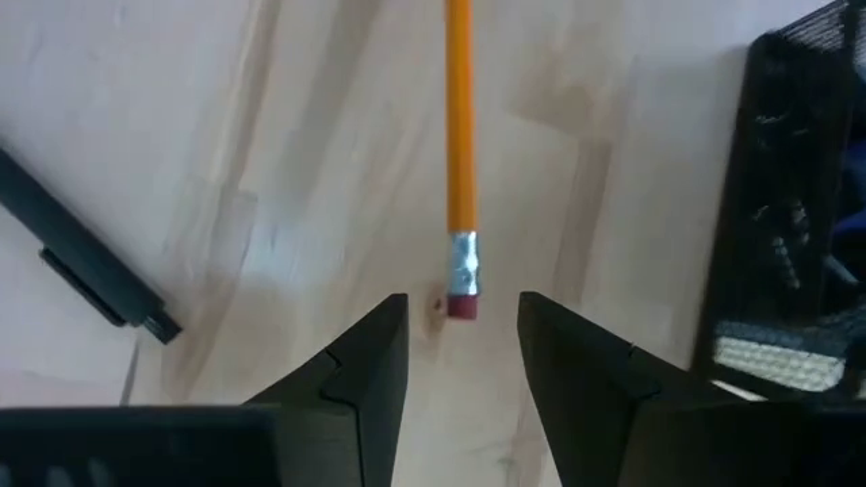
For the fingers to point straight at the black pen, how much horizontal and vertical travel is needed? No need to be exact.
left by 0.11m, then up by 0.01m
